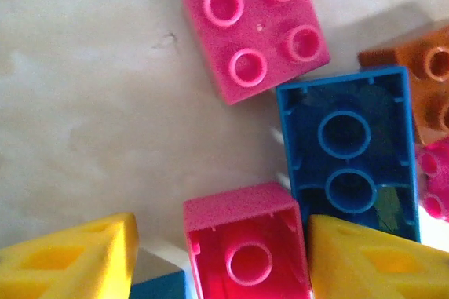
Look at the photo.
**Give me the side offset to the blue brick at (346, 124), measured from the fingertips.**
Right by 3.6 centimetres

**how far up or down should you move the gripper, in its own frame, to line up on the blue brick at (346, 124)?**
Up by 3.1 centimetres

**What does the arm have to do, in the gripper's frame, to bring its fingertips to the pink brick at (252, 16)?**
Right by 0.8 centimetres, then up by 6.0 centimetres, then forward by 1.3 centimetres

